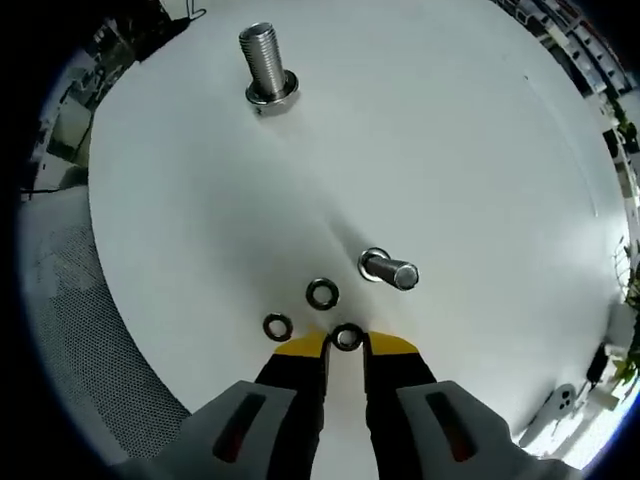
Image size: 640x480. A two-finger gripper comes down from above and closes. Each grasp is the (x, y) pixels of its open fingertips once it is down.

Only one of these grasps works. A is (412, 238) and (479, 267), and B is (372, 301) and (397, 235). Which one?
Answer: B

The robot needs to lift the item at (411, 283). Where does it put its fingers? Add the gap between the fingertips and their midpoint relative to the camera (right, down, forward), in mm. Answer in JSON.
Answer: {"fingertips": [[373, 301], [396, 235]], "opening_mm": 32, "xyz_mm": [23, 13, 94]}

